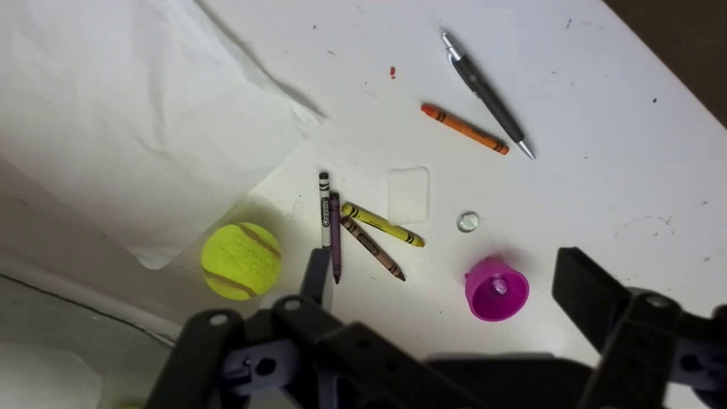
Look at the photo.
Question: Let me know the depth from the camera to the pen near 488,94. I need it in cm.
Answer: Roughly 33.3 cm.

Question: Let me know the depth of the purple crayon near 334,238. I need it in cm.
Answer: Roughly 37.1 cm.

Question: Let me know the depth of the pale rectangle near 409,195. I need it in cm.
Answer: Roughly 36.9 cm.

